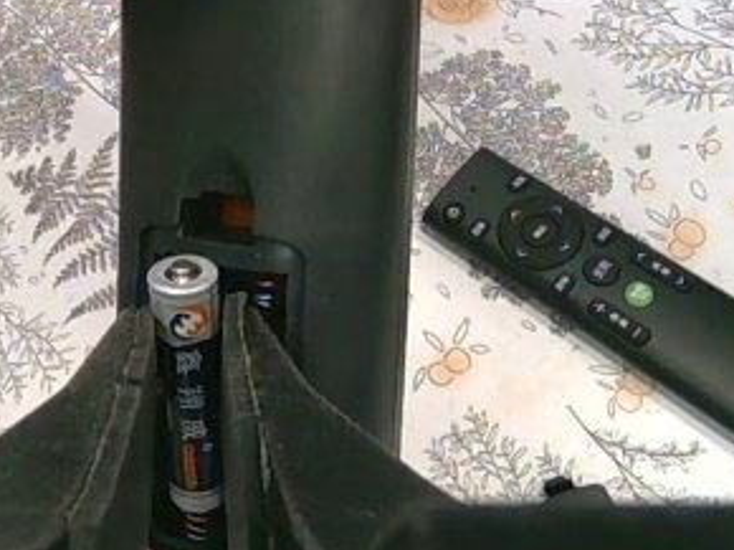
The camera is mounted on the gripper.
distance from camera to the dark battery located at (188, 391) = 0.14m
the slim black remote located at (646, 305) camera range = 0.36m
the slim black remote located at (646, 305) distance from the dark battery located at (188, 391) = 0.25m
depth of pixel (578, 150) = 0.40m
